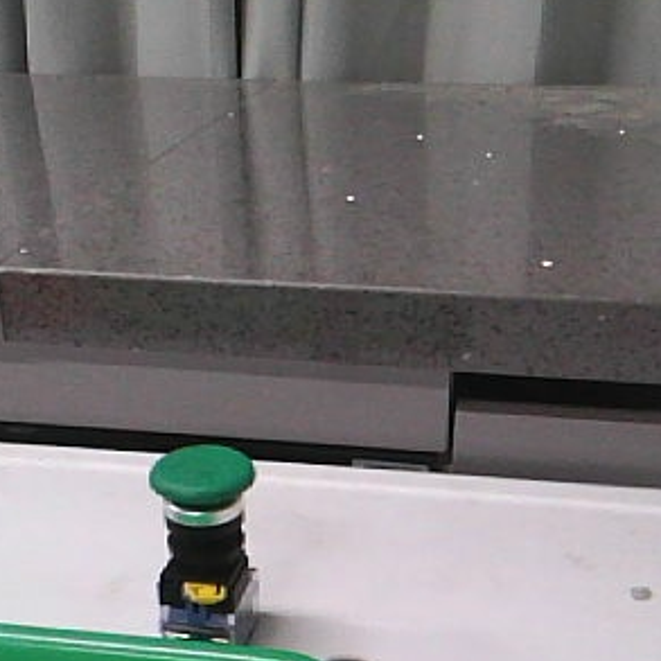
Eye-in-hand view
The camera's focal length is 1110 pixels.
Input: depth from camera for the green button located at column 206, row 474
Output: The camera is 39.7 centimetres from the green button located at column 206, row 474.
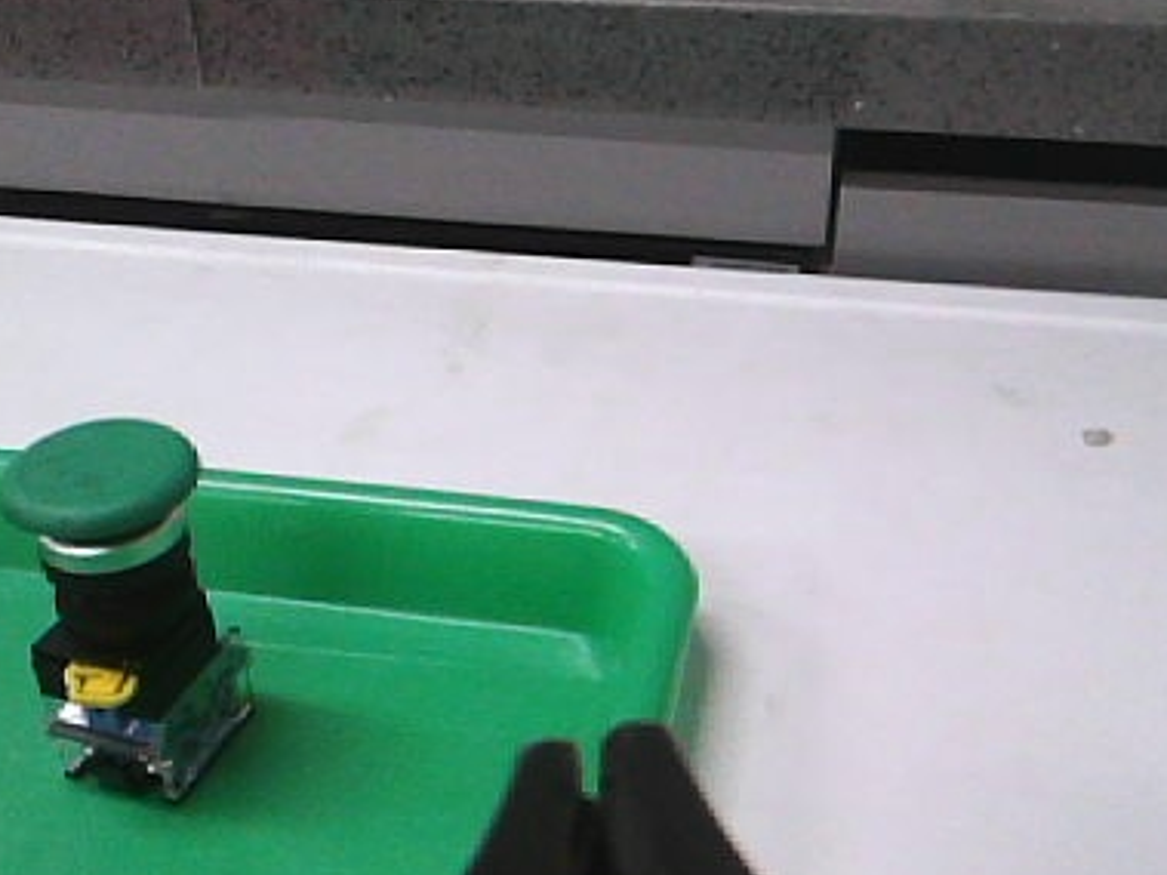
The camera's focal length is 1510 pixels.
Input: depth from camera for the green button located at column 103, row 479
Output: The camera is 30.1 centimetres from the green button located at column 103, row 479.
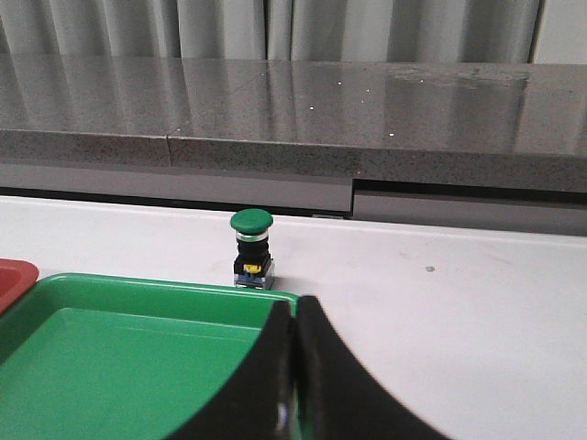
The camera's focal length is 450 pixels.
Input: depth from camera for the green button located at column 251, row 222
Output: The camera is 39.2 centimetres from the green button located at column 251, row 222.
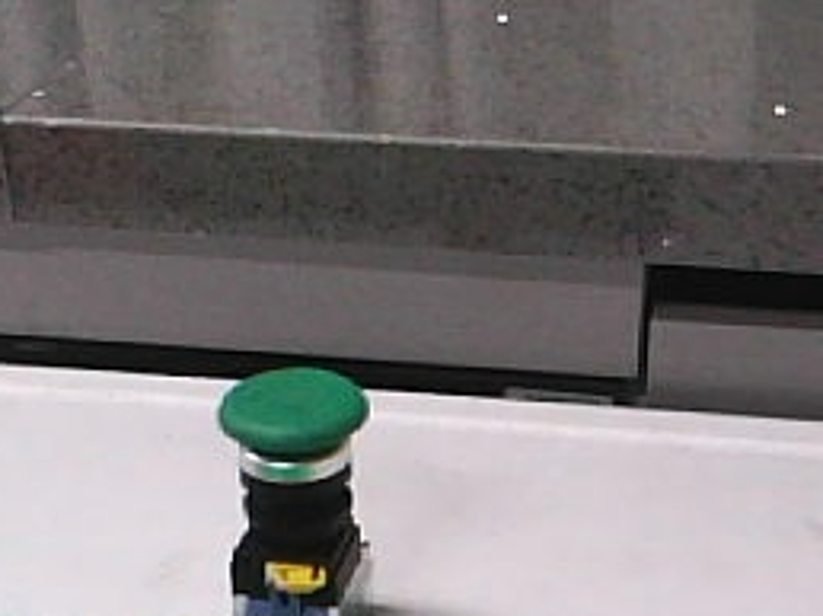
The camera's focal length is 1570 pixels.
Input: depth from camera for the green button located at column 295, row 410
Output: The camera is 39.7 centimetres from the green button located at column 295, row 410.
